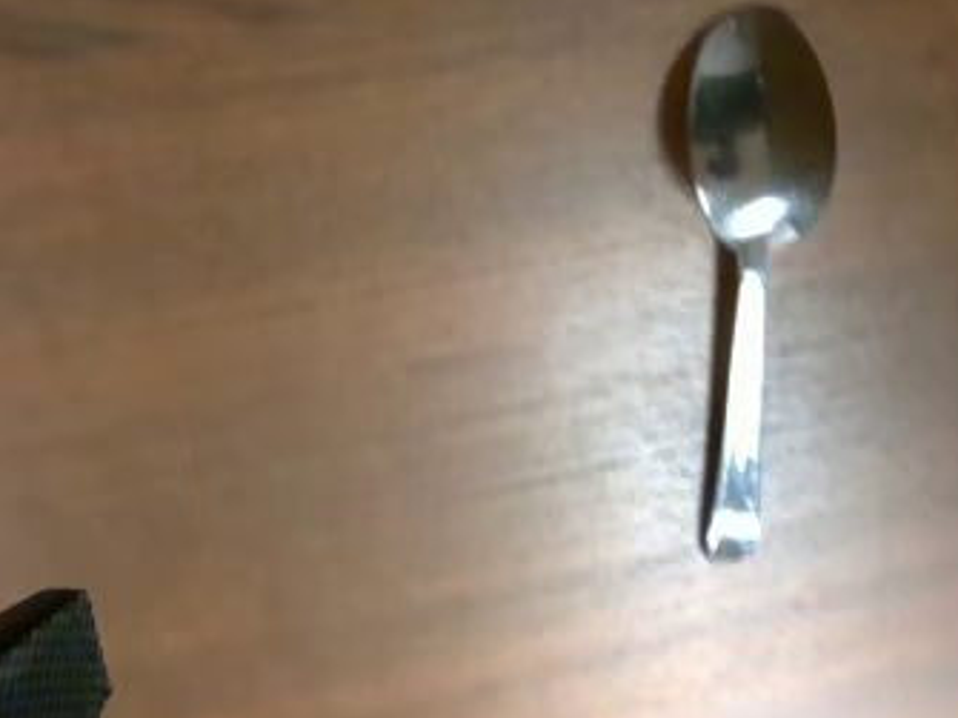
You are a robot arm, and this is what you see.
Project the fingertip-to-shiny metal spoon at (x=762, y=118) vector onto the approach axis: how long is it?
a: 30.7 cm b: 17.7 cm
b
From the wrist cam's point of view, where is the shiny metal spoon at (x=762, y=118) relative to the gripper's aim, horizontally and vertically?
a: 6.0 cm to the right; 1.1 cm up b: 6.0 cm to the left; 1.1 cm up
a
